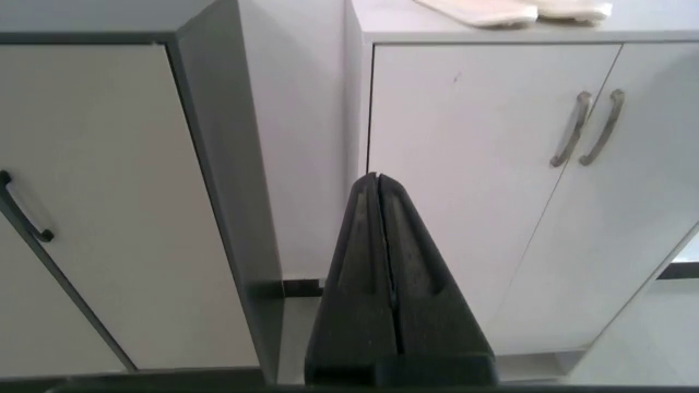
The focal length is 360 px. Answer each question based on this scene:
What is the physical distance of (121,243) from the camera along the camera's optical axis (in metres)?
0.31

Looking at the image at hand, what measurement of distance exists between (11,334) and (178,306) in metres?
0.19

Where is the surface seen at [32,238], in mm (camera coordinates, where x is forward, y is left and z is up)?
(298, 269, -30)

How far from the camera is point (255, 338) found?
1.460 feet

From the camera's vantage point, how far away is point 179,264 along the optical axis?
0.34 metres

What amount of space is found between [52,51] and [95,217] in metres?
0.14

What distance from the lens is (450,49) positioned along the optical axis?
0.22 metres

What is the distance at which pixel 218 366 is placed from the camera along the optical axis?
49.4 centimetres

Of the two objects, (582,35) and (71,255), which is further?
(71,255)

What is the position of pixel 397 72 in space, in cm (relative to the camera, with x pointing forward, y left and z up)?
(23.1, -3.1, 8.5)

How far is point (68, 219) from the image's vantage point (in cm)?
28.9

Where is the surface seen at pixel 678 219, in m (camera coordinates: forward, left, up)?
(0.345, -0.324, -0.017)

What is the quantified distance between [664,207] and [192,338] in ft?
1.73

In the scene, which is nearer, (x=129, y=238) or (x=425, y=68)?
(x=425, y=68)

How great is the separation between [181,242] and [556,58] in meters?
0.33

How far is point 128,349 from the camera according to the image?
0.44 metres

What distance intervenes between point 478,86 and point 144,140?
0.23m

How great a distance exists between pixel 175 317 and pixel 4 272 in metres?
0.16

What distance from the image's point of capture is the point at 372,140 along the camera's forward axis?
0.26 meters

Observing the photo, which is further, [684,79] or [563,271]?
[563,271]

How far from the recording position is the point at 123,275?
0.34m
